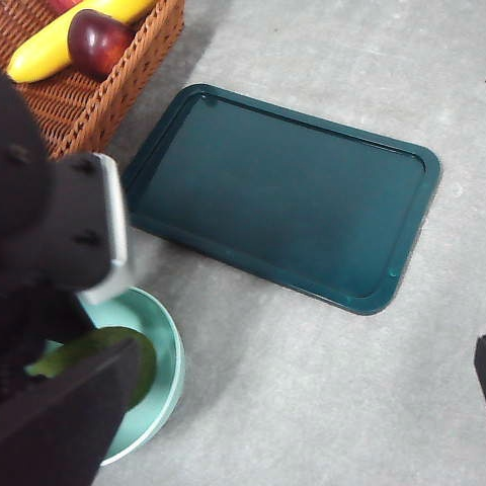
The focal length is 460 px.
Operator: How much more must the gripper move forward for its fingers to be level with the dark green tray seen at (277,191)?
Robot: Something like 296 millimetres.
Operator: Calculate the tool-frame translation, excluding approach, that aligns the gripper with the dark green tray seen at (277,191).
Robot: It's 26 millimetres to the left and 35 millimetres down in the gripper's frame.
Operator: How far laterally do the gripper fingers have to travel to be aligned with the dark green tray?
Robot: Roughly 26 millimetres to the left.
